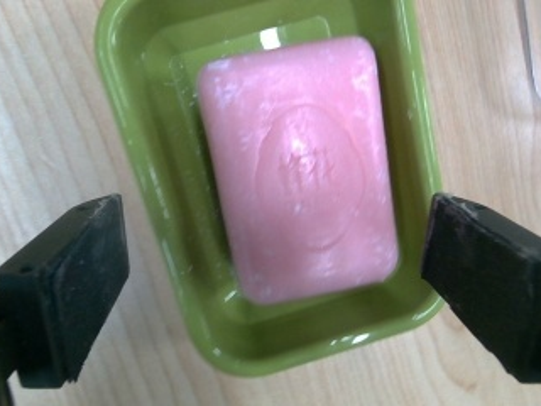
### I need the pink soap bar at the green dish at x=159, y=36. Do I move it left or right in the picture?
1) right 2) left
2) left

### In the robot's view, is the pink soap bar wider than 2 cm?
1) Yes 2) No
1) Yes

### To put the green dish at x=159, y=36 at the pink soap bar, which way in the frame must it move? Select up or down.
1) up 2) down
2) down

